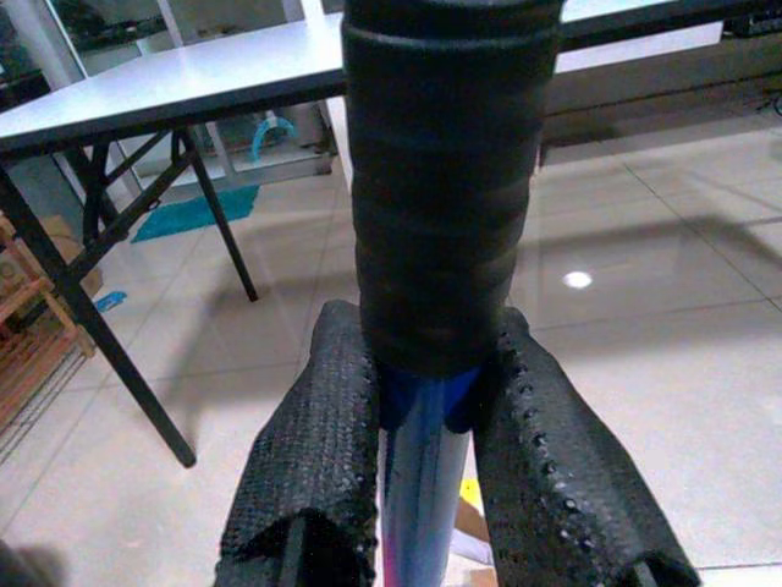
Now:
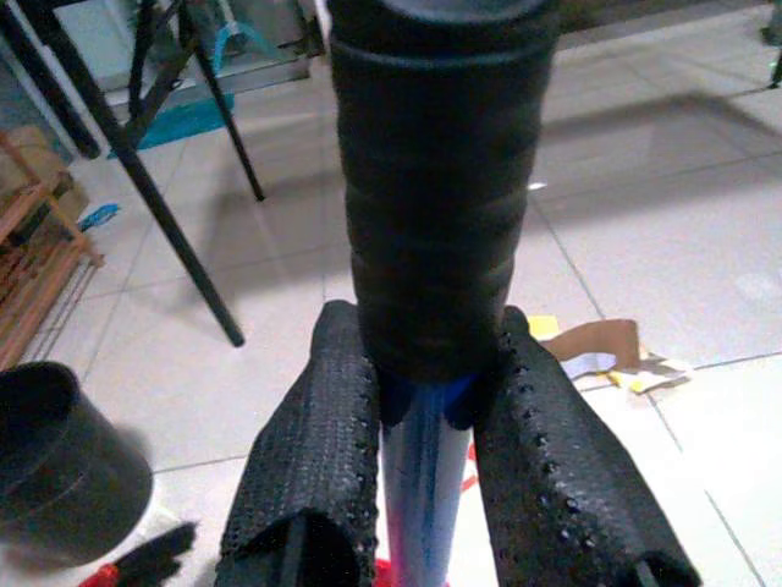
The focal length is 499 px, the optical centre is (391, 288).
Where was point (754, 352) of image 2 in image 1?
[750, 558]
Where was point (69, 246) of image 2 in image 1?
[62, 335]
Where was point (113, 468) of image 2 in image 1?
out of view
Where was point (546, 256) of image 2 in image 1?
hidden
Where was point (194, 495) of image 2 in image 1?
out of view
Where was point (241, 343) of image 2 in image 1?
[192, 463]
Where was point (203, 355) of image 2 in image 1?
[153, 472]
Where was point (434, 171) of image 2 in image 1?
on the gripper
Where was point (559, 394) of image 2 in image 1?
on the gripper
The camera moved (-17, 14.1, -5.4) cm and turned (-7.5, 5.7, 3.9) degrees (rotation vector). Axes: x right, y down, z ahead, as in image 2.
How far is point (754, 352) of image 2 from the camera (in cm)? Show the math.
Match in image 1: (750, 558)
Lens distortion: small
Without the rotation = (750, 558) rotated by (7.5, -5.7, -3.9) degrees = (676, 445)
Disparity in y = 445 - 352 = 93 px
Pixels from centre = 445 - 288 = 157 px
Depth = (focal length × move down - pixels from centre × move ahead) / disparity = (499 × 14.1 - 157 × (-5.4)) / 93 = (7035.9 - (-847.8)) / 93 = 7883.7 / 93 = 84.8 cm
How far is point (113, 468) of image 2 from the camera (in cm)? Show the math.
Match in image 1: out of view, so can't triangulate
Estimated depth ≈ 80.2 cm
